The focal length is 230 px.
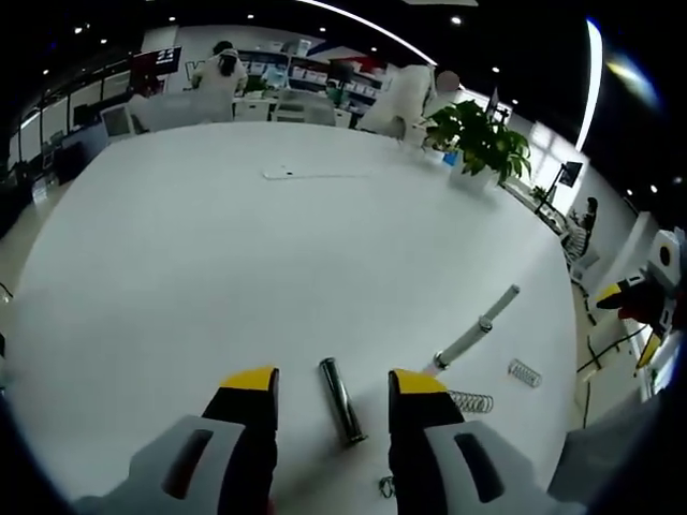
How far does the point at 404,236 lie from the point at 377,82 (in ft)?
19.93

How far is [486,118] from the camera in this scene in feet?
1.67

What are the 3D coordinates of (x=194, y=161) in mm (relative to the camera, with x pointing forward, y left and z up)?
(344, 279, 208)

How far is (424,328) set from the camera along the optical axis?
191mm

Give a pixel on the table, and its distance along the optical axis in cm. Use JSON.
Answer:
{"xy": [247, 236], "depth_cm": 22.3}

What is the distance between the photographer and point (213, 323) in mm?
145

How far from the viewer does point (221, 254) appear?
0.20 metres

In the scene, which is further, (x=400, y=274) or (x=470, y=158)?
(x=470, y=158)

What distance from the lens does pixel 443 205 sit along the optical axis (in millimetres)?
464

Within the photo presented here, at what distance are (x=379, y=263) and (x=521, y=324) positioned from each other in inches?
8.84

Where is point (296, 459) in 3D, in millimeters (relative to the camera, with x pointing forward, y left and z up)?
(94, 24, -110)

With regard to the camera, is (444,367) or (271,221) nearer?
(444,367)

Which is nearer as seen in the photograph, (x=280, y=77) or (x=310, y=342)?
(x=310, y=342)

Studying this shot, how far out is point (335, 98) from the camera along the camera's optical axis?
3.27m

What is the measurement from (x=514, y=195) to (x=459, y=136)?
2.90 meters

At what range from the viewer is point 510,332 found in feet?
0.71

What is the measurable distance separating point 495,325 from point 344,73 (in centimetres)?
430.7

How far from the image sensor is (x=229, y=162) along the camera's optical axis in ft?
1.19
